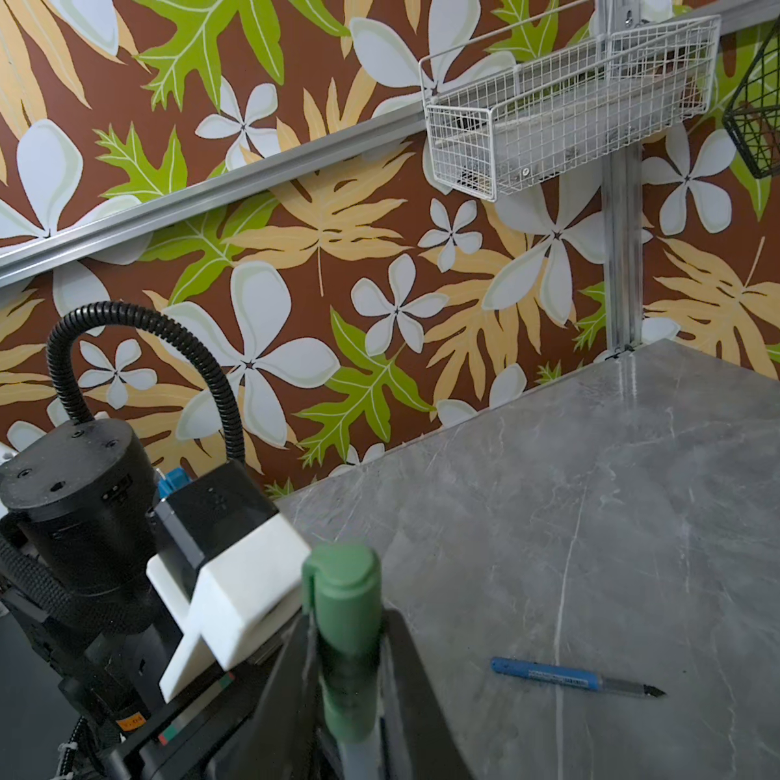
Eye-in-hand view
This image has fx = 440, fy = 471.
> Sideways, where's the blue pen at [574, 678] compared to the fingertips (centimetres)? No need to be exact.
Right by 19 centimetres.
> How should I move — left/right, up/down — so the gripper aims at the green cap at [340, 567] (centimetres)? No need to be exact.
Right by 0 centimetres, up by 2 centimetres.
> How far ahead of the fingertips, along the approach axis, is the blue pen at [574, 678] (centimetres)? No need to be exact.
~15 centimetres.
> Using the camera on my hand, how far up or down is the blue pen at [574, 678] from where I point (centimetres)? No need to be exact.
Down by 26 centimetres.
